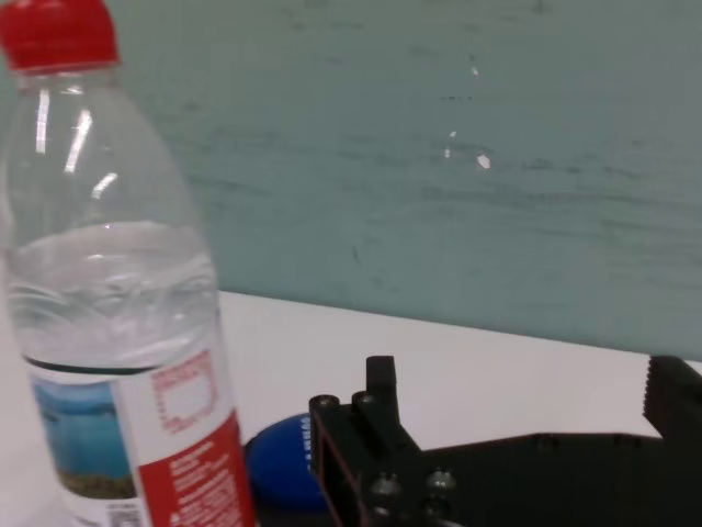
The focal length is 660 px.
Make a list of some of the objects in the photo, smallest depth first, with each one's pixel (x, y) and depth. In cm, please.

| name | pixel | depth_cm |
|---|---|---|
| clear plastic water bottle | [112, 289] | 18.9 |
| blue round object | [279, 458] | 29.2 |

